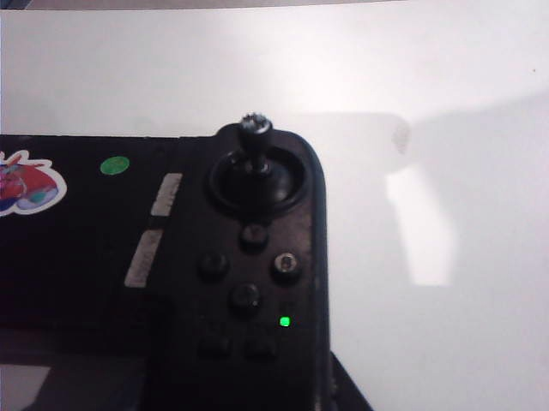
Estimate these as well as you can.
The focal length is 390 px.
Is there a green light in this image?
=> yes
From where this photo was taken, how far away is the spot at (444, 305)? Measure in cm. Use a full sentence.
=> The picture puts the spot at (444, 305) at a depth of 13.5 cm.
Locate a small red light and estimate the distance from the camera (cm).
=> The camera can't see the small red light from here.
